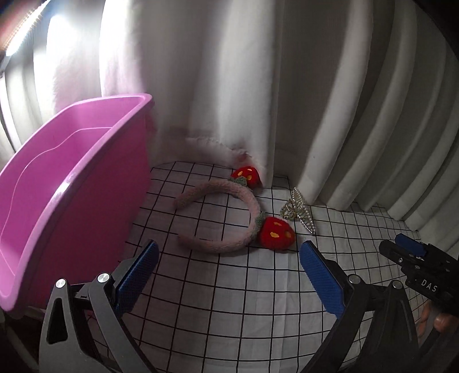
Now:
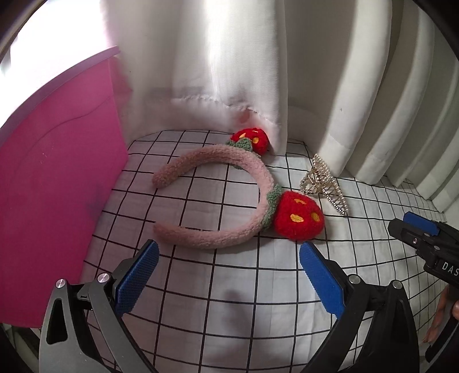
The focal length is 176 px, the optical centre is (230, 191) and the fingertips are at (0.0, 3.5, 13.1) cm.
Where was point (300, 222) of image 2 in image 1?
[277, 237]
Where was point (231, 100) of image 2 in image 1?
[233, 146]
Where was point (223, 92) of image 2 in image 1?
[227, 139]
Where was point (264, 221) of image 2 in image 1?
[252, 236]
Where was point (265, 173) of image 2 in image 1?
[255, 203]
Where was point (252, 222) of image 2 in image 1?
[245, 236]
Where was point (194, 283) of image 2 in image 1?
[205, 276]
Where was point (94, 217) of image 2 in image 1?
[128, 228]
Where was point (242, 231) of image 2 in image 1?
[238, 241]
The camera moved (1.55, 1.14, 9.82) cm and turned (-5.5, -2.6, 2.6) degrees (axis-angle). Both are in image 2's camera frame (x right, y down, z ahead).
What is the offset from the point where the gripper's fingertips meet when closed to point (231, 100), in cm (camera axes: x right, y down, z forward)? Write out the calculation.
In image 1: (233, 146)
Lens distortion: too large to triangulate
Depth ≈ 24.3 cm
Right of the camera ≈ 0.1 cm
Down from the camera ≈ -13.9 cm
Offset = (right, down, depth) − fingertips = (0.1, -13.9, 24.3) − (0.0, 3.5, 13.1) = (0.1, -17.4, 11.2) cm
Between the fingers? no
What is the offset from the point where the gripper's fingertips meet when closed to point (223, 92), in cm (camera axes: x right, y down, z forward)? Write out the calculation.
In image 1: (227, 139)
Lens distortion: too large to triangulate
Depth ≈ 23.9 cm
Right of the camera ≈ -1.1 cm
Down from the camera ≈ -15.2 cm
Offset = (right, down, depth) − fingertips = (-1.1, -15.2, 23.9) − (0.0, 3.5, 13.1) = (-1.1, -18.7, 10.8) cm
Between the fingers? no
